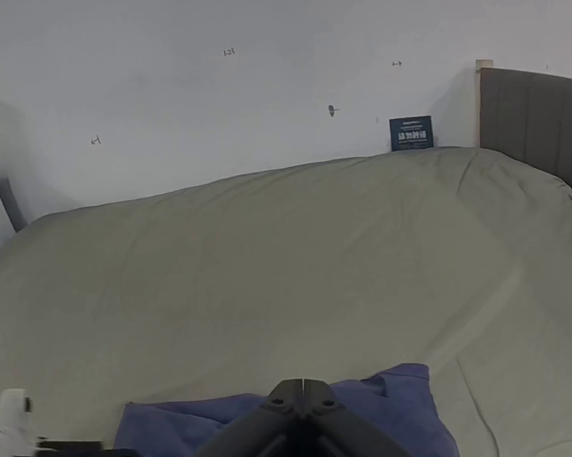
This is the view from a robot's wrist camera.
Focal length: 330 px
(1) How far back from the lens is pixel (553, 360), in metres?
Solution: About 0.308 m.
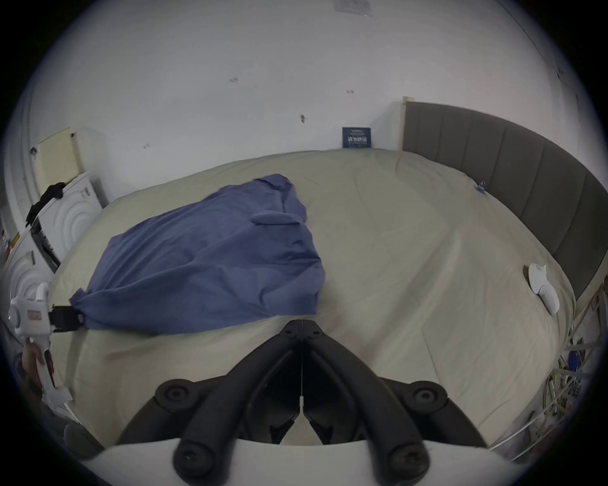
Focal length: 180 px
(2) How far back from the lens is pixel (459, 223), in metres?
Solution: About 0.302 m.
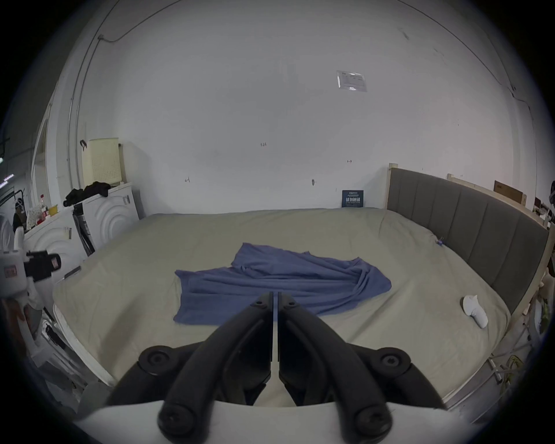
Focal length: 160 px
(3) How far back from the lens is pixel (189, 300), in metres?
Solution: About 0.383 m.
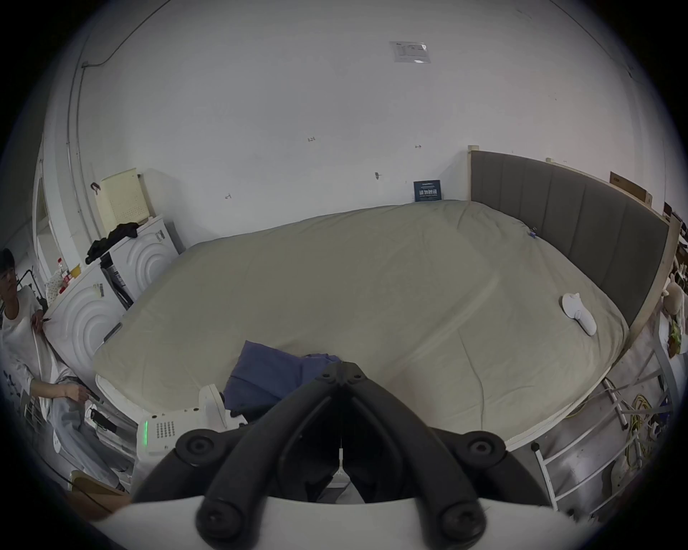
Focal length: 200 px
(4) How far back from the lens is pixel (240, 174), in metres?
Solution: About 1.089 m.
